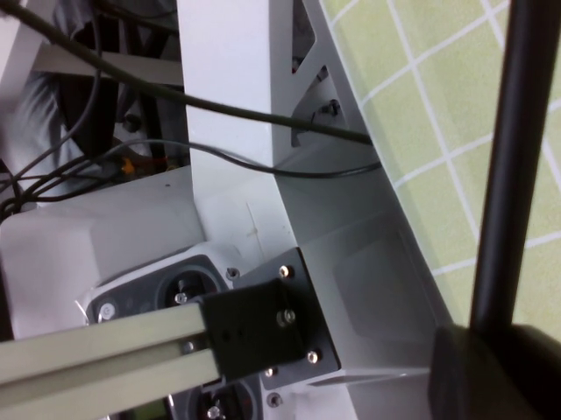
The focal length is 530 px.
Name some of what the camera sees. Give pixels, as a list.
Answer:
- pen [513,158]

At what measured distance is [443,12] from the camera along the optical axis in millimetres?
226

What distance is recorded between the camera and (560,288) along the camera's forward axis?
210 mm

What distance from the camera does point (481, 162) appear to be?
0.223 metres
